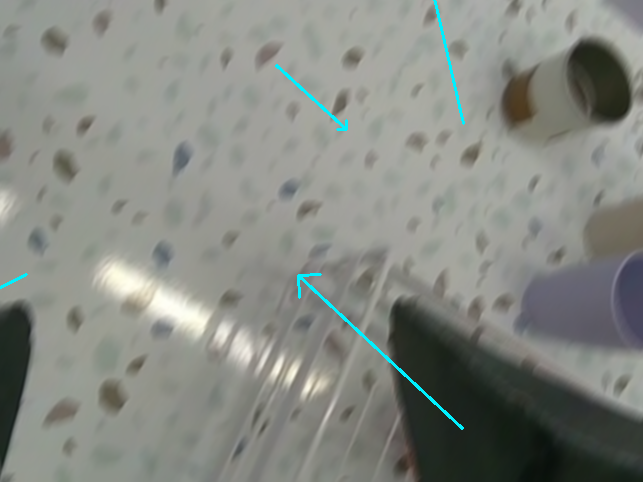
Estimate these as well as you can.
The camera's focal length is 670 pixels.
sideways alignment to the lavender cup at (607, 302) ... 10.9 inches to the right.
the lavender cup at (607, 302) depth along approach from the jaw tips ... 7.6 inches.
